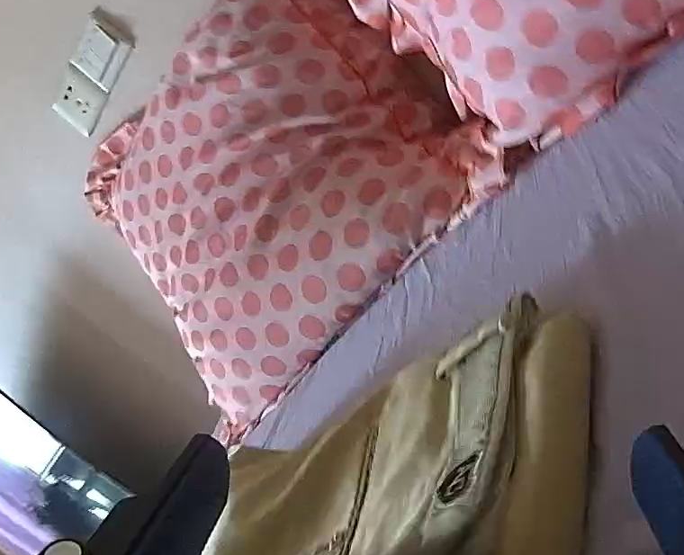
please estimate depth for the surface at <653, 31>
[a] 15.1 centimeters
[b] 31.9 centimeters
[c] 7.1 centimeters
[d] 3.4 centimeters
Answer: b
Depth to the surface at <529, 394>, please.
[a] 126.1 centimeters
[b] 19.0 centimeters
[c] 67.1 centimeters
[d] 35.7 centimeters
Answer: b
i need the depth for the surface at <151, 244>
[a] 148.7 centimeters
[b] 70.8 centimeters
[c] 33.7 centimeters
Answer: b
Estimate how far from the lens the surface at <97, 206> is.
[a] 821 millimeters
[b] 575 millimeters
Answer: a
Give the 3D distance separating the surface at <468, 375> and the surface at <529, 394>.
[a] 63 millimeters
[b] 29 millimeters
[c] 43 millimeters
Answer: c
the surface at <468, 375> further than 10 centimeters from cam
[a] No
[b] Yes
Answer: b
